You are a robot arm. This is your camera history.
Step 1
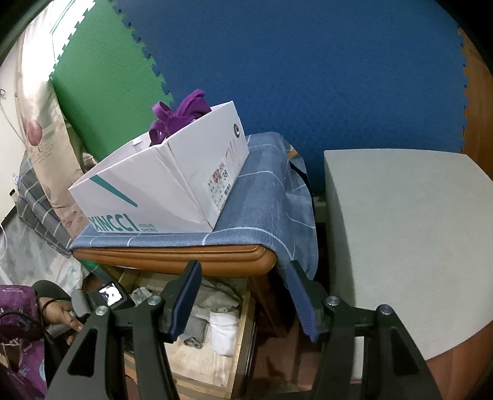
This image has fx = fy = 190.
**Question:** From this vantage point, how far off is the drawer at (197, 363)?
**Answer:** The depth of the drawer at (197, 363) is 26.3cm.

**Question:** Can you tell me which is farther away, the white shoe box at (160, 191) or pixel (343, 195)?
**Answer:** Of the two, the white shoe box at (160, 191) and pixel (343, 195), the farther is pixel (343, 195).

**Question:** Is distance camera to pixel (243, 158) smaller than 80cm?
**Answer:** yep

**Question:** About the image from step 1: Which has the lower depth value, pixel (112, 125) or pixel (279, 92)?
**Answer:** Between pixel (279, 92) and pixel (112, 125), the nearer to the camera turns out to be pixel (279, 92).

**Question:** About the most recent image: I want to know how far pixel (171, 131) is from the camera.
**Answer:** Seen from the camera, pixel (171, 131) lies at a depth of 17.9cm.

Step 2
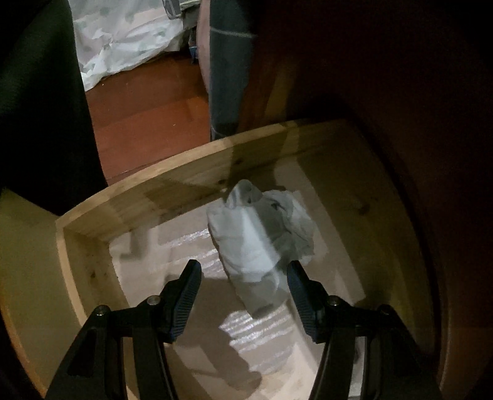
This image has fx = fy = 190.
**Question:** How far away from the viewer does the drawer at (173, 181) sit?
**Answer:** The photo places the drawer at (173, 181) at a depth of 12.8cm.

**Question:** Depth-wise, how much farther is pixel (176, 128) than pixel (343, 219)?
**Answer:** Subtracting the depth of pixel (343, 219) from that of pixel (176, 128) gives 34.0cm.

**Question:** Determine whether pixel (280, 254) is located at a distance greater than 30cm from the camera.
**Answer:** nope

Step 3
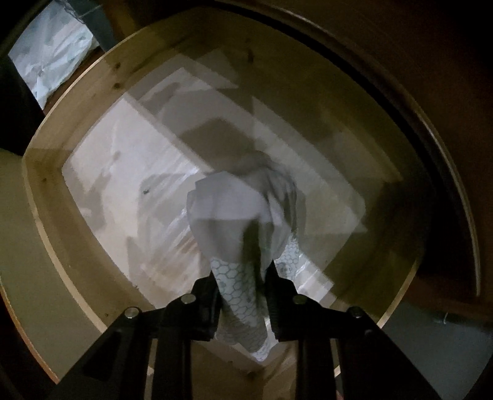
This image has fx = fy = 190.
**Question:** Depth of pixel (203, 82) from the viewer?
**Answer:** Pixel (203, 82) is at a depth of 20.9cm.

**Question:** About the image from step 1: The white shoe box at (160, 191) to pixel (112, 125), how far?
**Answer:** A straight line from the white shoe box at (160, 191) to pixel (112, 125) would be 69.6cm long.

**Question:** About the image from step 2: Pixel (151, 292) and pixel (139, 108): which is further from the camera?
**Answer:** For pixel (151, 292) versus pixel (139, 108), the deeper object is pixel (139, 108).

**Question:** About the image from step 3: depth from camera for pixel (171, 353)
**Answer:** From the lens, pixel (171, 353) is about 5.0cm away.

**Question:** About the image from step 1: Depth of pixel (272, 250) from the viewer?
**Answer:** The range from the camera to pixel (272, 250) is 18.9cm.

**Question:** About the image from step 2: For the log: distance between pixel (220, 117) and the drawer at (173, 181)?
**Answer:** The distance separating pixel (220, 117) and the drawer at (173, 181) is roughly 9.6cm.

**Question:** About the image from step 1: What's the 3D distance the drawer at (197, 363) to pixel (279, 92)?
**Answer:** The drawer at (197, 363) and pixel (279, 92) sit about 63.8cm from each other.

